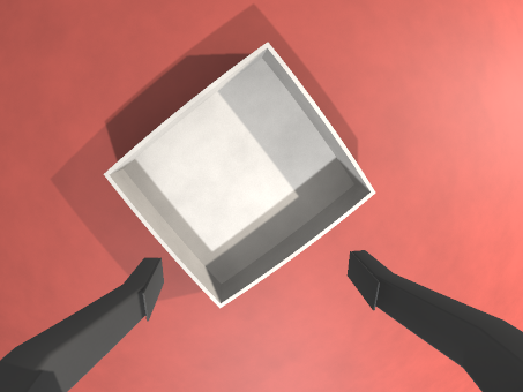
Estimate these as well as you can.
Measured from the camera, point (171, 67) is 9.4 inches away.
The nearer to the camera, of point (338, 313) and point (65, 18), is point (65, 18).
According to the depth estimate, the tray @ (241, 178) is 10.3 inches from the camera.
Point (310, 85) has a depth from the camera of 10.0 inches.
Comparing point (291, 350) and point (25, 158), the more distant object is point (291, 350).
